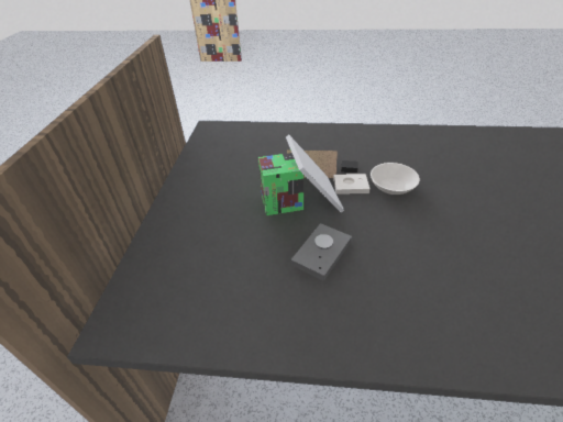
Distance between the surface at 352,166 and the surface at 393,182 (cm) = 13
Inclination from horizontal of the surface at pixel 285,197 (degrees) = 90
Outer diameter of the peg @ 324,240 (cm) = 4
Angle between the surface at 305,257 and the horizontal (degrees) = 0
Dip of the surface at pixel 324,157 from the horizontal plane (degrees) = 57
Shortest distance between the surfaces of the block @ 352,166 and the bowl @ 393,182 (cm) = 5
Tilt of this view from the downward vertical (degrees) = 48
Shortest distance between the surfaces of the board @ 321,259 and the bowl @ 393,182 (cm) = 19
